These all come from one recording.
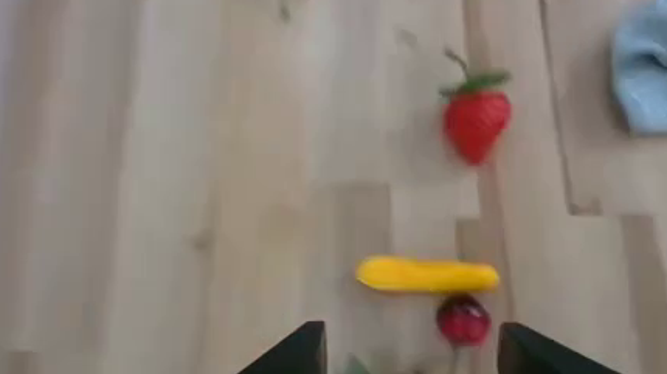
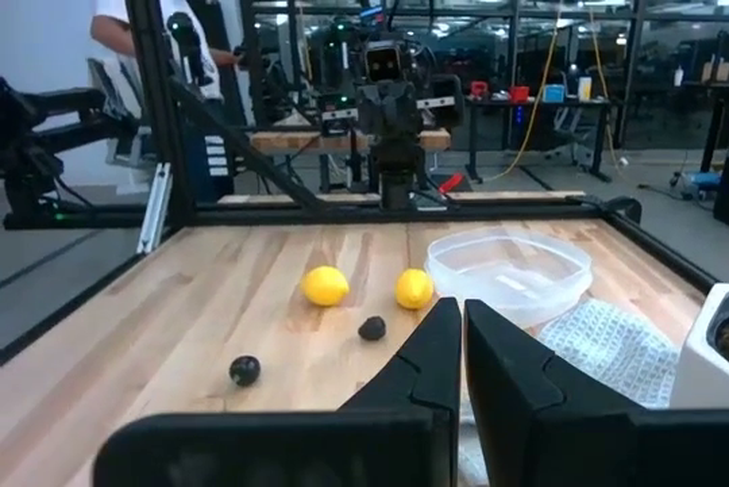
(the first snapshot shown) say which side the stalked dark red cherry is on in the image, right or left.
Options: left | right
right
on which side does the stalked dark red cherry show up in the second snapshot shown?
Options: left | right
left
